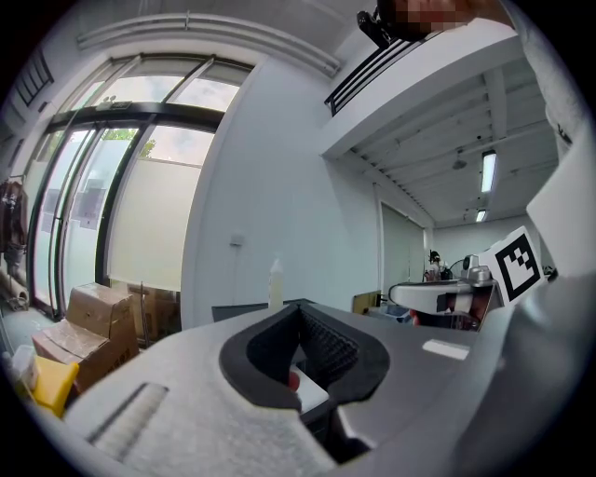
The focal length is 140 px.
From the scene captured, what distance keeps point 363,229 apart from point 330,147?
3.563 feet

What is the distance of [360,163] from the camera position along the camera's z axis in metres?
1.758

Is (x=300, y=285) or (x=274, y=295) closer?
(x=274, y=295)

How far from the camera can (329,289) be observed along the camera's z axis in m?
1.353

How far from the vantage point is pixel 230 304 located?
931mm

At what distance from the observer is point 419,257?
10.324ft

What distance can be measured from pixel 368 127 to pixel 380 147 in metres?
0.664

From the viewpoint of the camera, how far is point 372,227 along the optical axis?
5.956 feet

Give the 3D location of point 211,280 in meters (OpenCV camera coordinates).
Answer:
(-0.607, 0.308, 0.894)

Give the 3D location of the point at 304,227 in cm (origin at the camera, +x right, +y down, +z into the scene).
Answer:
(7.8, -9.6, 129.6)

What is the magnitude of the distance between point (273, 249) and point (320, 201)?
70.6cm

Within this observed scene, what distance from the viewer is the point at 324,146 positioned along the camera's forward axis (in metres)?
1.493

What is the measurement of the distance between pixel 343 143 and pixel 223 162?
1.222 m

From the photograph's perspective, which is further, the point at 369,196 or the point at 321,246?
the point at 369,196

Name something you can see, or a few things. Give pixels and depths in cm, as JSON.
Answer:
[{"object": "bottle", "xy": [275, 279], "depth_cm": 66.2}]

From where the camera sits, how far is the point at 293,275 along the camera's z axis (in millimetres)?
1192

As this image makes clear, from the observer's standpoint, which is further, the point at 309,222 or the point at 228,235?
the point at 309,222

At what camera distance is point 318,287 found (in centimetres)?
129.3
